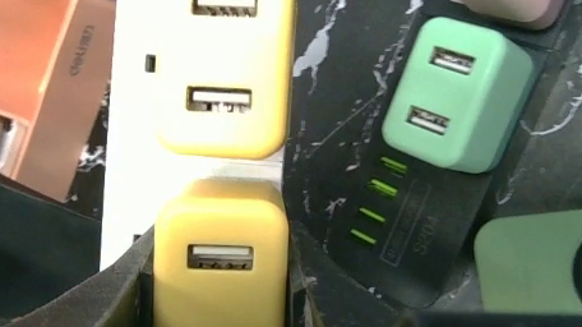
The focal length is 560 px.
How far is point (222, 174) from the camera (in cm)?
14.3
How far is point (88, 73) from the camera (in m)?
0.332
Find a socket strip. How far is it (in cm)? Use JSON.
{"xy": [152, 173], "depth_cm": 15.0}
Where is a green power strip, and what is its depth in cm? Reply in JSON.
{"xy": [527, 249], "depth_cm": 18.5}
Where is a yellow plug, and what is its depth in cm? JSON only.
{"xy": [222, 224], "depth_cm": 10.5}
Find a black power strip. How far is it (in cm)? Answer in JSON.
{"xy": [415, 208], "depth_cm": 20.7}
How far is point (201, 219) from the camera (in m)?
0.105
